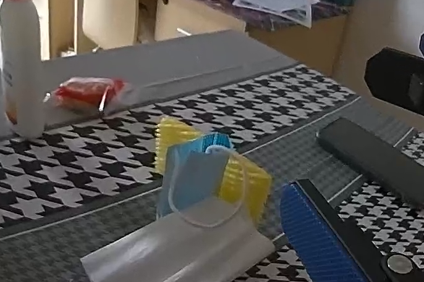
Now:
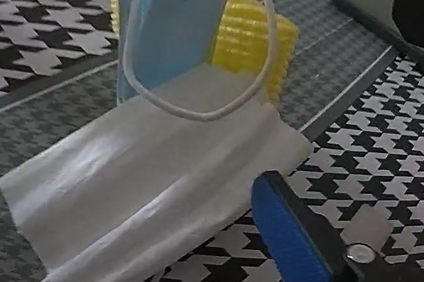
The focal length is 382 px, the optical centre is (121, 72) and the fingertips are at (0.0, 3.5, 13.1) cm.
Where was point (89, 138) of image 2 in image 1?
[140, 237]
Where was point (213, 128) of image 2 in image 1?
[214, 233]
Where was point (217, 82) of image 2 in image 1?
[220, 207]
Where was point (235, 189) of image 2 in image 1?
[225, 267]
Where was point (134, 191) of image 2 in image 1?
[166, 268]
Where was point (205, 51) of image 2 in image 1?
[215, 189]
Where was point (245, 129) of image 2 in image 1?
[232, 235]
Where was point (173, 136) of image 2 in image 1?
[191, 237]
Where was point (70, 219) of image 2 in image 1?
out of view
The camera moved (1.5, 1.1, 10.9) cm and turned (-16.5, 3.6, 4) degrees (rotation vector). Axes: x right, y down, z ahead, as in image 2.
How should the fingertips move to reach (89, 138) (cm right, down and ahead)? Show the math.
Same point in image 1: (140, 237)
Lens distortion: too large to triangulate
Depth: about 14.8 cm
Right of the camera = (x - centre x) * depth / focal length = (89 - 121) * 14.8 / 382 = -1.2 cm
Down from the camera = (y - centre y) * depth / focal length = (138 - 72) * 14.8 / 382 = 2.6 cm
Offset = (right, down, depth) - fingertips = (-1.2, 2.6, 14.8) - (0.0, 3.5, 13.1) = (-1.2, -0.9, 1.7) cm
Would closing now pinch that exact spot? no
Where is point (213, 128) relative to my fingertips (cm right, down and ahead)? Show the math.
Same point in image 1: (214, 233)
Lens distortion: too large to triangulate
Depth: about 13.6 cm
Right of the camera: about 3.4 cm
Down from the camera: about 2.1 cm
Offset = (right, down, depth) - fingertips = (3.4, 2.1, 13.6) - (0.0, 3.5, 13.1) = (3.4, -1.4, 0.5) cm
Would closing now pinch that exact spot? maybe
